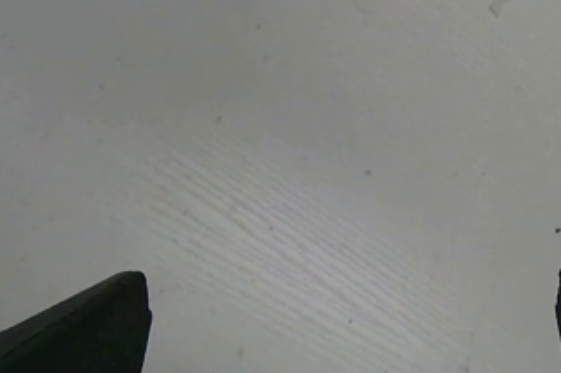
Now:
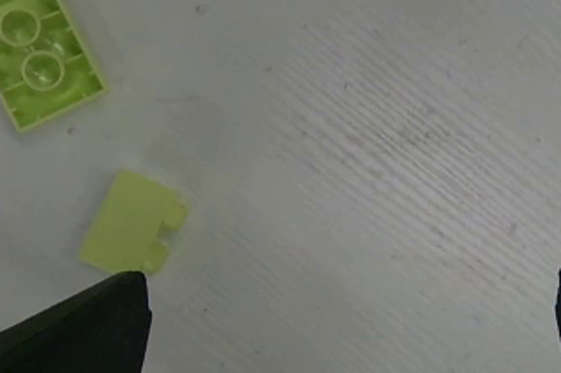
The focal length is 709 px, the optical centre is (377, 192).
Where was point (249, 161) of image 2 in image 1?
hidden
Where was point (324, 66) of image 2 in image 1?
[69, 248]
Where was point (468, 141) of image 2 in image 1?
[196, 288]
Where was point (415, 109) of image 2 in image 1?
[149, 270]
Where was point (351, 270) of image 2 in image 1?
out of view
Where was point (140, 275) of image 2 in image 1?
on the gripper
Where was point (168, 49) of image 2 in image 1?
out of view
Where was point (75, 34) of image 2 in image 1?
out of view
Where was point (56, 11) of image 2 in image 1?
out of view
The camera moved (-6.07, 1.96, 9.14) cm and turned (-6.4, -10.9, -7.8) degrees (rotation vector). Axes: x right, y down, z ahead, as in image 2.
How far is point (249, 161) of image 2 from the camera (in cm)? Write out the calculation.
In image 1: hidden, so can't triangulate
Depth by eye: about 26.1 cm
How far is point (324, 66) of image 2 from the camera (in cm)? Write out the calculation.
In image 1: (69, 248)
Lens distortion: small
Corrected for the turn = (69, 248) rotated by (6.4, 10.9, 7.8) degrees = (219, 137)
Disparity in x = 219 - 324 = -105 px
Pixels from centre = 219 - 377 = -158 px
Depth = (focal length * move right - pixels from centre * move ahead) / disparity = (709 * (-6.07) - (-158) * 9.14) / (-105) = (-4303.63 - (-1444.12)) / (-105) = -2859.51 / (-105) = 27.2 cm
